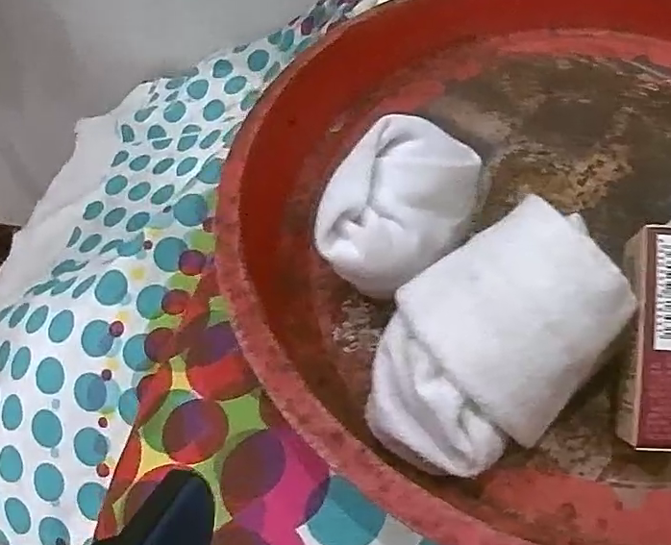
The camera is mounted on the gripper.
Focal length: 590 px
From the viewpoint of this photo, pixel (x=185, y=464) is 18.7 centimetres away.
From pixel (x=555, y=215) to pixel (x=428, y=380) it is 5.3 centimetres.
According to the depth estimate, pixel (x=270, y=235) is 22.8 centimetres from the camera.
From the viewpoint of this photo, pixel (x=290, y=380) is 15.4 centimetres away.
